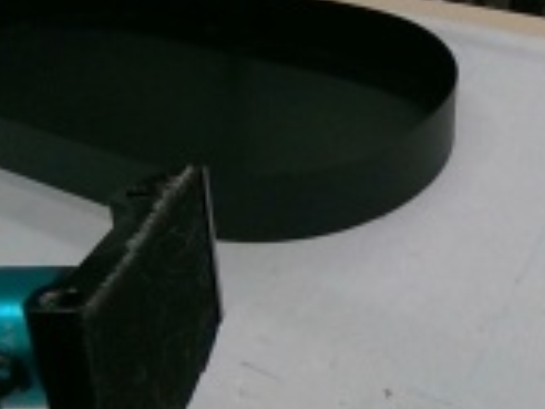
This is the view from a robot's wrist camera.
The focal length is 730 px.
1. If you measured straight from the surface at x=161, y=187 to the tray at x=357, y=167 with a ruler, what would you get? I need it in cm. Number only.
15.8
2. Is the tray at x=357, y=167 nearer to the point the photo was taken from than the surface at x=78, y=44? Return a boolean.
True
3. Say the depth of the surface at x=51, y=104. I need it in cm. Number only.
37.9
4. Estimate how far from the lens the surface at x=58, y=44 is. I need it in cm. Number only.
43.8
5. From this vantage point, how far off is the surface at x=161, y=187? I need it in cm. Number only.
10.3
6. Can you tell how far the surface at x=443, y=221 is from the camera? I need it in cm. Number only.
26.9
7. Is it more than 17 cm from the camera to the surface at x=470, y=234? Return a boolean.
True
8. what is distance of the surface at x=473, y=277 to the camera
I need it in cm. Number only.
24.1
